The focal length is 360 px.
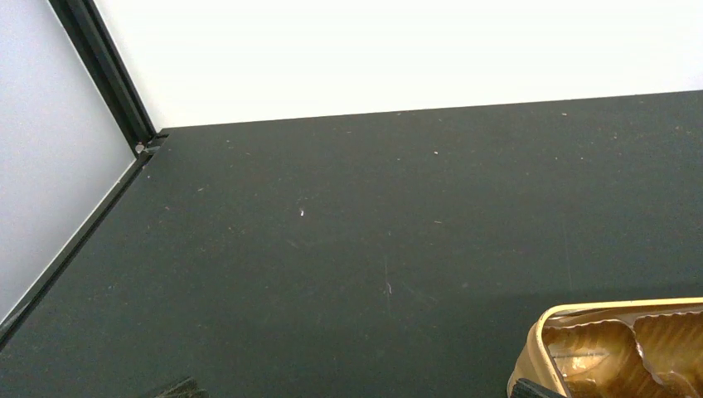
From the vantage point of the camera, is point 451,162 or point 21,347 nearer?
point 21,347

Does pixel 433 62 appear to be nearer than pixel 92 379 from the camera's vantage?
No

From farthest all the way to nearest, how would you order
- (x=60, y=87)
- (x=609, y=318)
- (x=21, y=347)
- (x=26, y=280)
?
(x=60, y=87) → (x=26, y=280) → (x=21, y=347) → (x=609, y=318)

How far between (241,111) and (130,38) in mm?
151

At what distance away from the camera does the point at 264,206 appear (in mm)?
331

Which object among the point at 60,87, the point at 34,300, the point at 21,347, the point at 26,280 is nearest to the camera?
the point at 21,347

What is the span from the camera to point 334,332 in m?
0.226

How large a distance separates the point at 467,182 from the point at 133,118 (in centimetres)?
43.1

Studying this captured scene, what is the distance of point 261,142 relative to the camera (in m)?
0.426

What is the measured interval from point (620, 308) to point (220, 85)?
47.1 cm

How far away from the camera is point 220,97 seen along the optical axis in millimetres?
480

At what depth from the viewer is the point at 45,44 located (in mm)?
374

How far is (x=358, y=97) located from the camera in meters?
0.475

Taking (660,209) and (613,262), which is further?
(660,209)

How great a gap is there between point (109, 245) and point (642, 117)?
21.89 inches

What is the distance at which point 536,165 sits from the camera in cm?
34.4

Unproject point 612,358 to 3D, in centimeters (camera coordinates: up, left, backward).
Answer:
(-7.8, -12.8, -17.8)

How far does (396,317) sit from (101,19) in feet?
1.543

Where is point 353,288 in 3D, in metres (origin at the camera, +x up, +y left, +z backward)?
(-0.060, 0.001, -0.251)

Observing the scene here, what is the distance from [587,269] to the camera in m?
0.246

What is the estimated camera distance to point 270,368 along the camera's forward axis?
8.29 inches

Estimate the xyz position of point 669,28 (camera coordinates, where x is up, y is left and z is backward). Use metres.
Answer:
(0.205, -0.373, -0.423)

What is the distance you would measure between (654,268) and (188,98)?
0.521 metres
